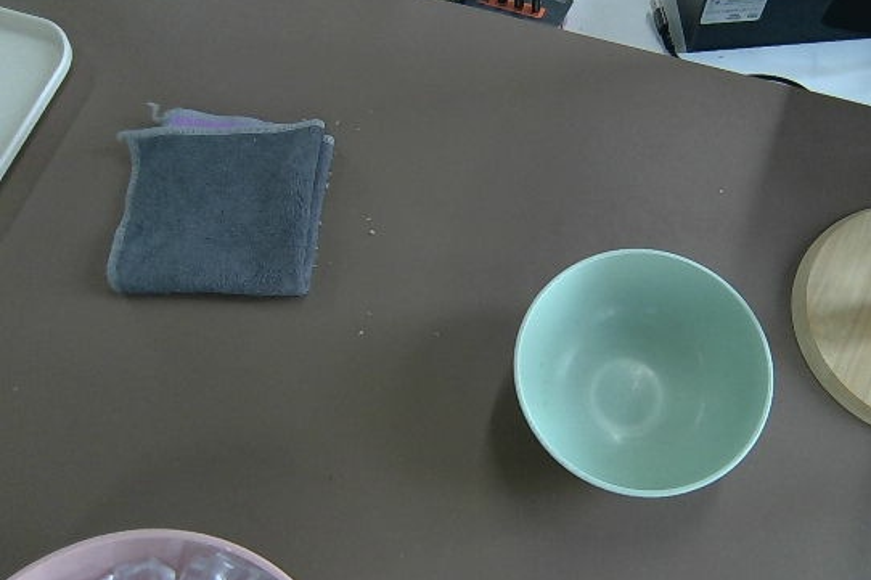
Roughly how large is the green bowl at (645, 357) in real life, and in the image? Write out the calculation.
Actual span ≈ 13.3 cm
Edge pixels: (515, 372), (772, 372)
Span in pixels = 772 - 515 = 257 px
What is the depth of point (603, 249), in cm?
47.4
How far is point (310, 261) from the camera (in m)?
0.466
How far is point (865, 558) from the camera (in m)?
0.408
